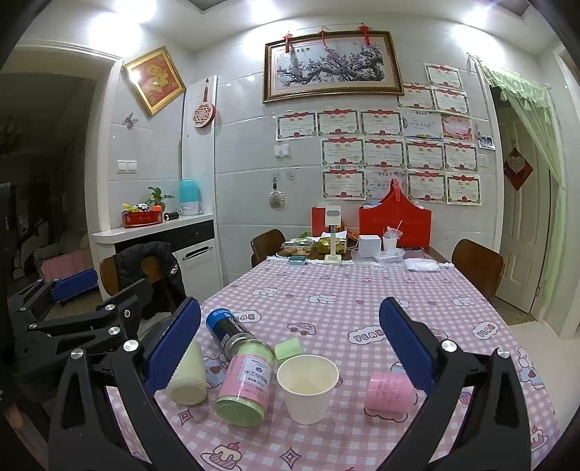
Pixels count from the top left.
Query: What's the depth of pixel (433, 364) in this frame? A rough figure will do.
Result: The depth is 6 cm.
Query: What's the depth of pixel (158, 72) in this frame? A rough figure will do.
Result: The depth is 120 cm.
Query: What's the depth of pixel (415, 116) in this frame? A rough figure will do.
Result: The depth is 111 cm.
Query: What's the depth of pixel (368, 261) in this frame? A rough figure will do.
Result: The depth is 90 cm.
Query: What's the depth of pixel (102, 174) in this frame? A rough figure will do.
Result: The depth is 97 cm.
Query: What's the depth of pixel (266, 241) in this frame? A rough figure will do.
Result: The depth is 116 cm.
